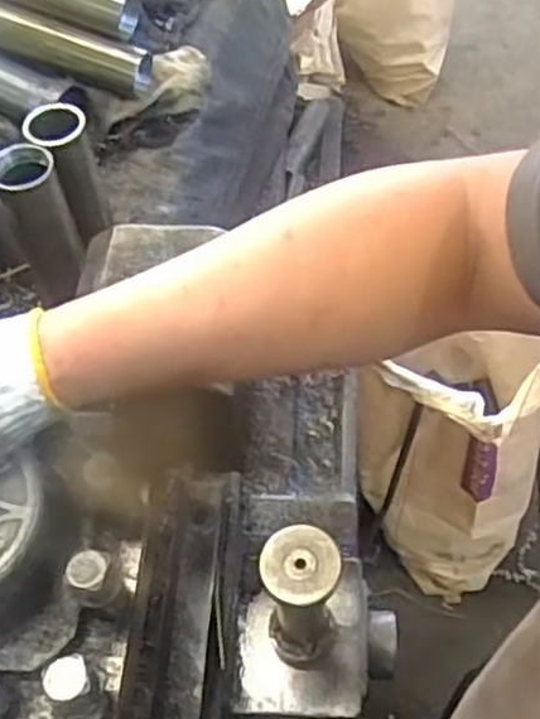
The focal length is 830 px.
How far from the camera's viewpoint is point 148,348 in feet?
1.167

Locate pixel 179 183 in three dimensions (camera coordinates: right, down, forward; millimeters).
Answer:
(-83, -162, 772)

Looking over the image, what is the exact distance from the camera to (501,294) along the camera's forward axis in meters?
0.374

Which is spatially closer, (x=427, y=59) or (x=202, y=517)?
(x=202, y=517)

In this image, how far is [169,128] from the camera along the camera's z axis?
0.796 meters

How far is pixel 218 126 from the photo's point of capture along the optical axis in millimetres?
827

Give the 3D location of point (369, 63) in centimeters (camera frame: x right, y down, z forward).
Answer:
(23.7, -70.6, 197.4)

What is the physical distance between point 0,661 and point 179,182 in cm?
51.5

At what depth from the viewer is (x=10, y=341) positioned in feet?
1.171

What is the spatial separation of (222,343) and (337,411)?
0.864 feet

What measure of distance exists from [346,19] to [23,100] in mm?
1294

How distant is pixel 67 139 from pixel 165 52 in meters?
0.234

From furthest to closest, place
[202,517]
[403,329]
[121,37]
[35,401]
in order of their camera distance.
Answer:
[121,37] > [202,517] > [403,329] > [35,401]

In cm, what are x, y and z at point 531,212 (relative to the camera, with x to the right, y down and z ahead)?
(10.0, -5.6, 31.3)

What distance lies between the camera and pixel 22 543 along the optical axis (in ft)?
1.117

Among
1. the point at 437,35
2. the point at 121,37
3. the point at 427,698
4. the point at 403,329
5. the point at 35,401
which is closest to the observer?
the point at 35,401

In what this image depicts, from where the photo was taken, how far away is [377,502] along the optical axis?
4.391 ft

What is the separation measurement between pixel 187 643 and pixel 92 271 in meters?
0.266

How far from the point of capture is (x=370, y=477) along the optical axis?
4.293ft

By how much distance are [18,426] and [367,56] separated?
1810 mm

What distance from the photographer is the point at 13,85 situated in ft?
2.502

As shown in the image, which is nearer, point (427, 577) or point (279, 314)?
point (279, 314)
